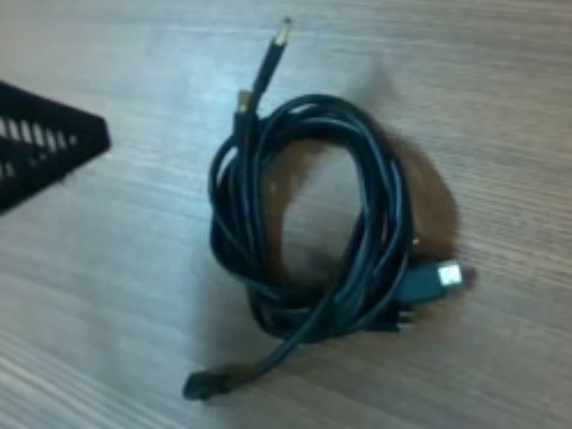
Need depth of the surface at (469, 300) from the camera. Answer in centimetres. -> Estimated at 35.8 centimetres.
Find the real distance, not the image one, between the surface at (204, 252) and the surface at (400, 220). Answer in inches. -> About 5.2 inches apart.
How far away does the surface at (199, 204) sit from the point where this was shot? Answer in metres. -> Looks like 0.448 metres.
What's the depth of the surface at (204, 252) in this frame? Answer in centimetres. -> 43.9 centimetres.
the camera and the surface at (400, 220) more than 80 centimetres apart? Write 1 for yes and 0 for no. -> 0
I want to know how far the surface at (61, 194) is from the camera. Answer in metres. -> 0.505 metres, roughly.
